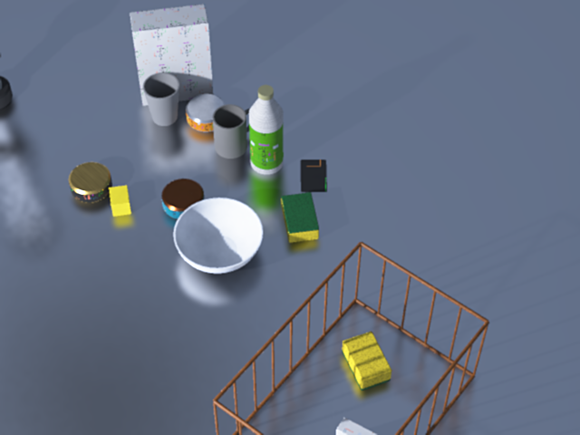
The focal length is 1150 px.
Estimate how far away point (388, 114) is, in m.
2.472
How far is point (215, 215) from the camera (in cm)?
227.0
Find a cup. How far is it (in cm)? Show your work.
Pixel: (162, 97)
Opposite edges: (161, 72), (161, 125)
Size in the image = 125 - 72 = 53 px
Actual size ≈ 11.1 cm
Distance from the camera = focal length × actual size / size in the image = 1150 × 11.1 / 53 = 240.8 cm
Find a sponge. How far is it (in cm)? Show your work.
Pixel: (366, 361)
Opposite edges: (354, 336), (378, 385)
Size in the image = √((378 - 354)² + (385 - 336)²) = 55 px
Actual size ≈ 9.8 cm
Distance from the camera = focal length × actual size / size in the image = 1150 × 9.8 / 55 = 204.9 cm
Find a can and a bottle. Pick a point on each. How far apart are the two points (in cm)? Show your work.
Can: at (90, 182), depth ≈ 230.9 cm
Bottle: at (266, 132), depth ≈ 226.6 cm
Difference across the image ≈ 37.0 cm
Depth difference = 230.9 - 226.6 = 4.3 cm
Total distance = √(difference across the image² + depth difference²) = √(37.0² + 4.3²) = 37.2 cm
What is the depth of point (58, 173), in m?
2.368
